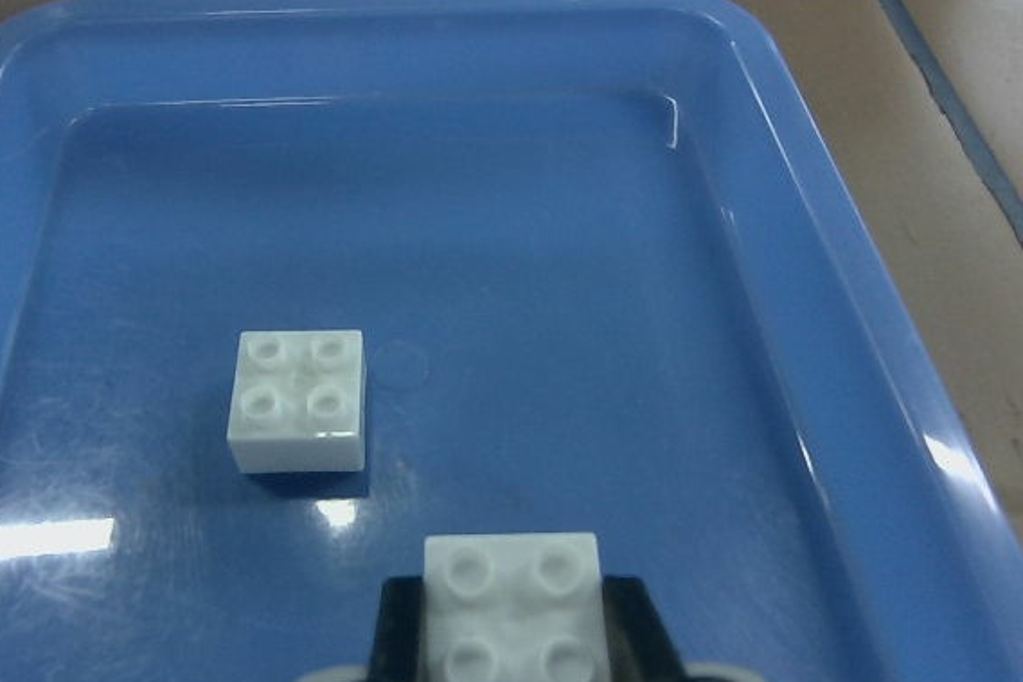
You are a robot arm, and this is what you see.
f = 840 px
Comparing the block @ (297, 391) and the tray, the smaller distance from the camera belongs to the block.
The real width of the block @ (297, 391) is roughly 3.2cm.
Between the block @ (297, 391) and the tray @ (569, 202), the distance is 11.7cm.
